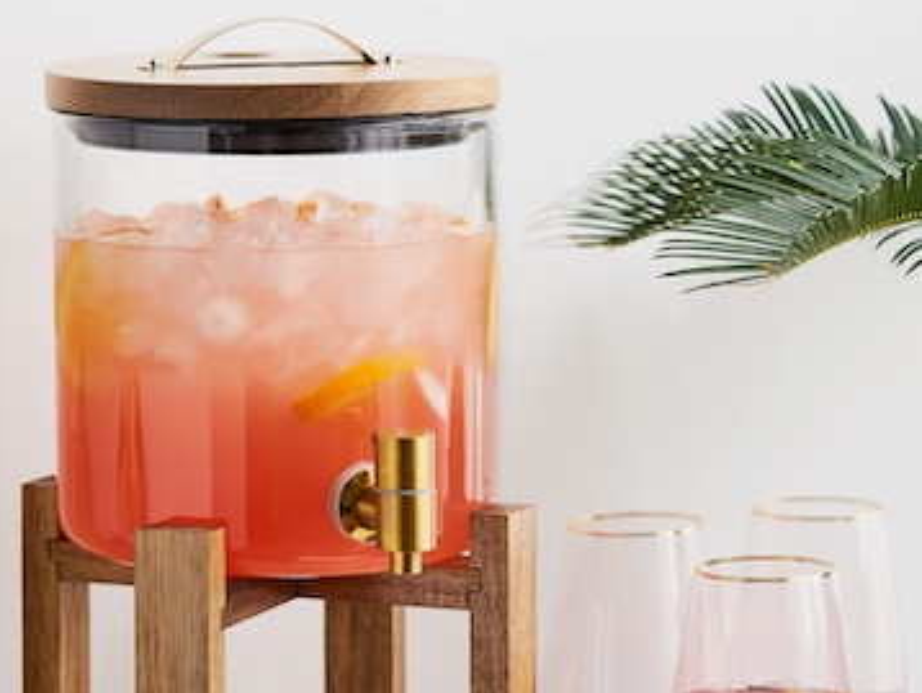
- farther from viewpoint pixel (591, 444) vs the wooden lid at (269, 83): Pixel (591, 444).
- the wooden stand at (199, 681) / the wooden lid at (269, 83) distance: 0.25 m.
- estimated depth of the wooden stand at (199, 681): 1.55 m.
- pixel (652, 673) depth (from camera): 1.74 m.
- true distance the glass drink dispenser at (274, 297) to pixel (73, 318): 0.10 m.
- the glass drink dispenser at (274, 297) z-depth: 1.54 m.
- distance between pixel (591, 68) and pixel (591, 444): 0.19 m.
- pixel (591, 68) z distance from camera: 1.85 m.
